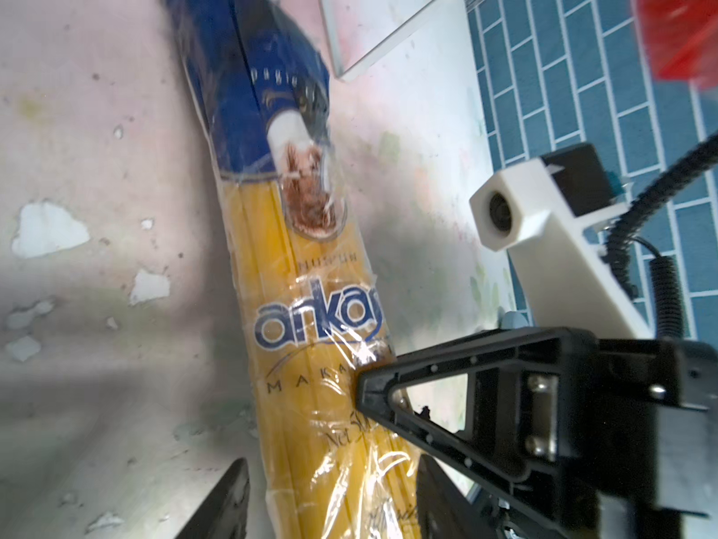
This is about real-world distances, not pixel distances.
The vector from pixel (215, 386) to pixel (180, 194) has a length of 8.3cm.
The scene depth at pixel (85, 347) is 9.8cm.
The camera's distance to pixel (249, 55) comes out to 12.8cm.
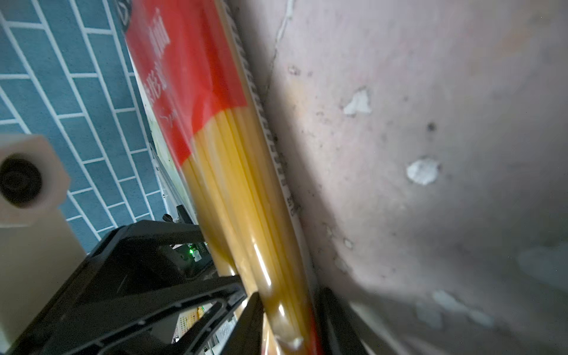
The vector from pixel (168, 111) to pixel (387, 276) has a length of 11.0cm.
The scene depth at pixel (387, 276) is 6.6cm.
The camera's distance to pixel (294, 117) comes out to 7.7cm.
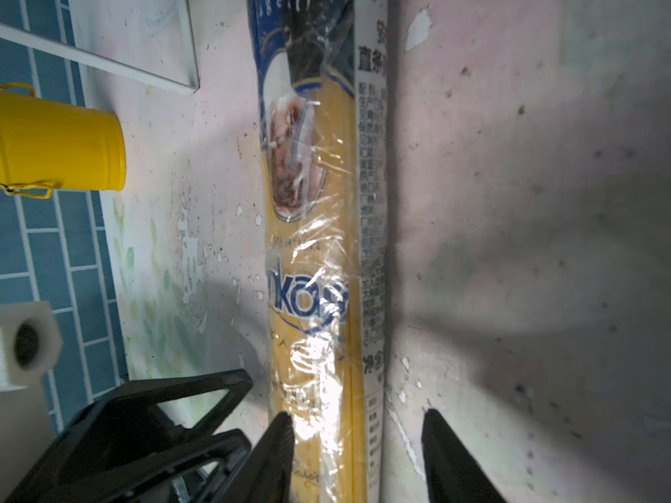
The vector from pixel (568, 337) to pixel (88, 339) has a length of 68.5cm.
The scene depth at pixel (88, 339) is 52.2cm.
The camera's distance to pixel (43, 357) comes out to 13.5cm.
